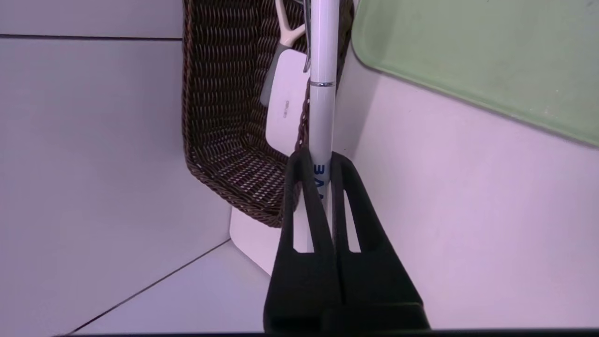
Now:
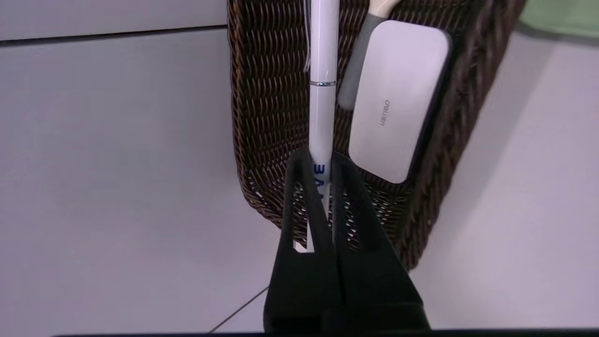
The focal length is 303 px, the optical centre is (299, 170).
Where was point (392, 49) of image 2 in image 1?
[291, 68]
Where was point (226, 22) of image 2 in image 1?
[182, 37]
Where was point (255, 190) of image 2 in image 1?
[196, 162]
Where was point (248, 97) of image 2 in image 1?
[195, 90]
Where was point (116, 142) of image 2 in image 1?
[94, 111]
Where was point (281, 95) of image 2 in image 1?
[220, 92]
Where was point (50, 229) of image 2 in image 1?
[38, 168]
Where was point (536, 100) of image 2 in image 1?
[374, 108]
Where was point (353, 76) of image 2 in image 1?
[269, 83]
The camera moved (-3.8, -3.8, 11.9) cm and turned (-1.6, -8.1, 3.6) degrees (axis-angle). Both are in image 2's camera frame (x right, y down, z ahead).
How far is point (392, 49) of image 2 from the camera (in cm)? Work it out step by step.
Same point in image 1: (291, 68)
Lens distortion: small
With the camera's turn undone = (291, 68) rotated by (1.6, 8.1, -3.6) degrees = (327, 57)
Shift in x = 327 − 392 = -65 px
Pixels from centre = 327 − 299 = 28 px
Depth = (focal length × move right − pixels from centre × move ahead) / shift = (303 × (-3.8) − 28 × 11.9) / (-65) = (-1151.4 − 333.2) / (-65) = -1484.6 / (-65) = 22.8 cm
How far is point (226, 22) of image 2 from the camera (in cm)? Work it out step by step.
Same point in image 1: (182, 37)
Lens distortion: small
With the camera's turn undone = (182, 37) rotated by (1.6, 8.1, -3.6) degrees = (220, 39)
Shift in y = 39 − 22 = 17 px
Pixels from centre = 39 − 170 = -131 px
Depth = (focal length × move down − pixels from centre × move ahead) / shift = (303 × (-3.8) − (-131) × 11.9) / 17 = (-1151.4 − (-1558.9)) / 17 = 407.5 / 17 = 24.0 cm
